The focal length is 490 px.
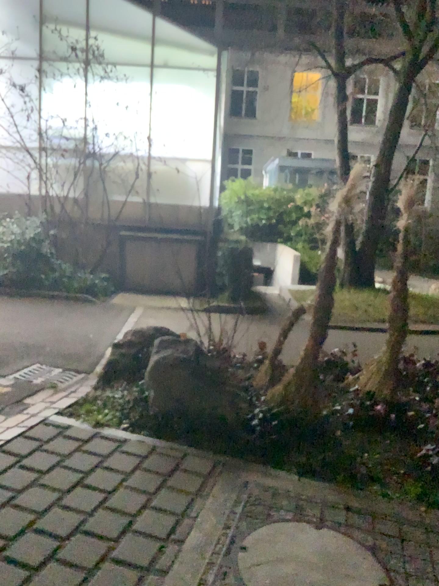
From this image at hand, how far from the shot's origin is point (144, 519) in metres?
2.31

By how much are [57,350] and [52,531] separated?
8.64 feet

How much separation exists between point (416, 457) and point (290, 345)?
1255 mm

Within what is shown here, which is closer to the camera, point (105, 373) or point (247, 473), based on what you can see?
point (247, 473)

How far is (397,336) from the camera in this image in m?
3.79

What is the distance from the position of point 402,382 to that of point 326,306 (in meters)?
1.45

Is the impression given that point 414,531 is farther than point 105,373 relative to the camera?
No

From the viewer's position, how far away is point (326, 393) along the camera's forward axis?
12.9 feet

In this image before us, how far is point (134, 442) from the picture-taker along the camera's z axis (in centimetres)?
301

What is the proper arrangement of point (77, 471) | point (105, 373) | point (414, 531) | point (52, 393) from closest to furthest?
point (414, 531)
point (77, 471)
point (52, 393)
point (105, 373)

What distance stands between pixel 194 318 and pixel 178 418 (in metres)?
1.28

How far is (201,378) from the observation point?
3.39m

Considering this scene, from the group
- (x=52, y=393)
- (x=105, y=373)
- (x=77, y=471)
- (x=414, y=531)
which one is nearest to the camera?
(x=414, y=531)

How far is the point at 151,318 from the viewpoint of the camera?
461 cm

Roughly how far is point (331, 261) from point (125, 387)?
1.85m

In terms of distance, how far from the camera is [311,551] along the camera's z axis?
7.17 feet

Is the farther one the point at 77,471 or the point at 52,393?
the point at 52,393

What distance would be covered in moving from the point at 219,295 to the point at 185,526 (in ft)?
8.18

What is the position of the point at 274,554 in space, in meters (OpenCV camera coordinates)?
(0.24, 1.17, 2.14)

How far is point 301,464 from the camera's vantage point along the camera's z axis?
2.96m

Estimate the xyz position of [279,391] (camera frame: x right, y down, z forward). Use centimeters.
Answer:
(42, 73, 340)

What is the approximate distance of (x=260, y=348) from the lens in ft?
13.5

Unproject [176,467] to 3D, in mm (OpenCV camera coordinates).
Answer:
(-242, 1026, 2791)
